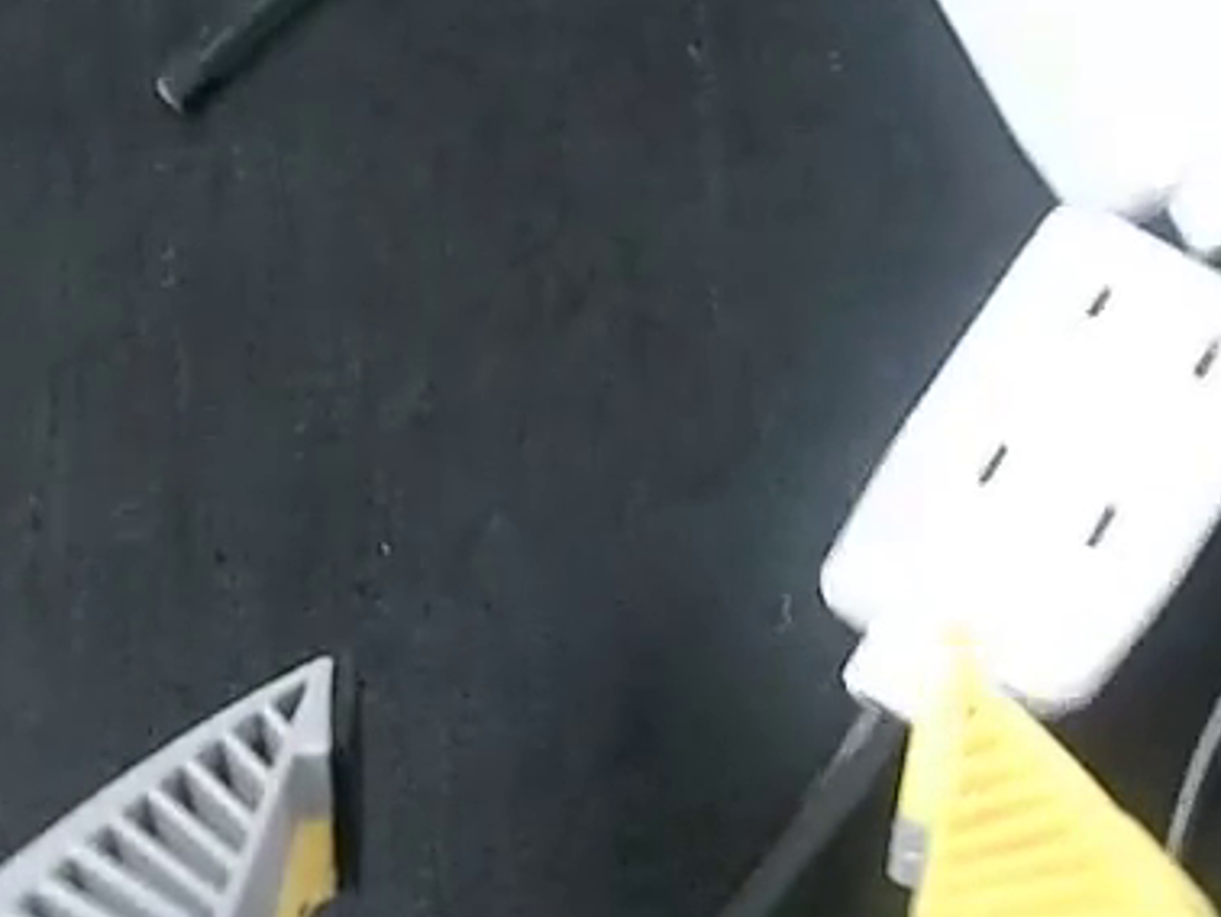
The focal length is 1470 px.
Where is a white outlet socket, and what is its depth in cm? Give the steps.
Location: (1074, 476)
Opposite edges: (903, 719), (1198, 260)
Apparent span = √((1198 − 903)² + (719 − 260)²) = 546 px
Physical span ≈ 5.8 cm
Distance = focal length × physical span ÷ apparent span = 1470 × 5.8 ÷ 546 = 15.6 cm
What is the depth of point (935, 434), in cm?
15.6
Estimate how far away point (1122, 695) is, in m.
0.163
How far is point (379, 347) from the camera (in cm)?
18.5
